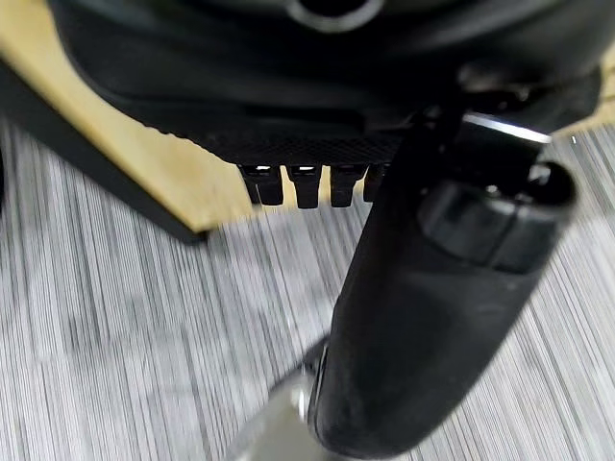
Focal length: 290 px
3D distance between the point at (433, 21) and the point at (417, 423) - 3 in.
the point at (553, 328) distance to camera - 23 in.
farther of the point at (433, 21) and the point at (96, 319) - The point at (96, 319).
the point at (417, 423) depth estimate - 3 in.
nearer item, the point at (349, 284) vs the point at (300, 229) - The point at (349, 284).
